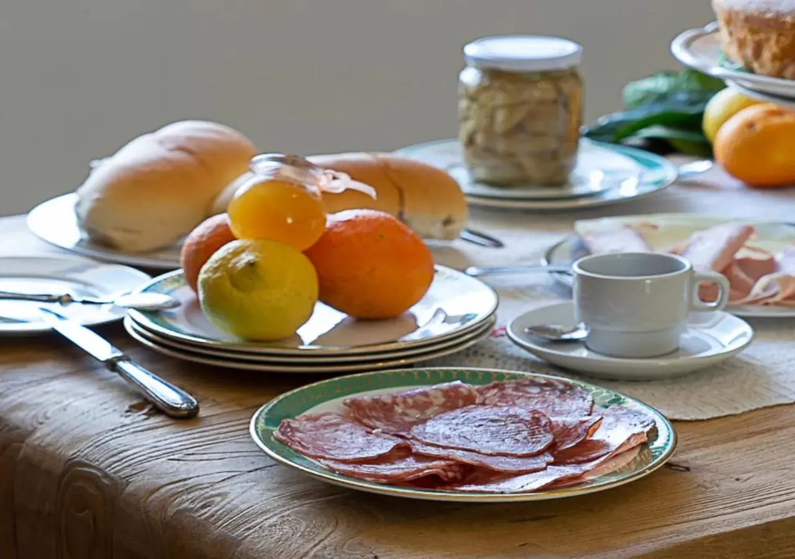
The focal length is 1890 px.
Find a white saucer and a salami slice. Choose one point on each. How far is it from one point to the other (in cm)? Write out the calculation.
White saucer: pixel (684, 361), depth ~ 98.2 cm
Salami slice: pixel (541, 476), depth ~ 83.6 cm
Offset in the image plane ~ 9.7 cm
Depth offset = 98.2 - 83.6 = 14.6 cm
Distance = sqrt(offset in the image plane**2 + depth offset**2) = sqrt(9.7**2 + 14.6**2) = 17.5 cm
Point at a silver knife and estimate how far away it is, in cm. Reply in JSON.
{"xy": [125, 368], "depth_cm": 99.1}
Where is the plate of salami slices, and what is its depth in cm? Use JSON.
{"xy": [463, 434], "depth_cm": 87.3}
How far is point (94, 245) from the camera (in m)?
1.245
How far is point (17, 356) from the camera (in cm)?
104.6
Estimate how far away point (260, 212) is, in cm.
99.3
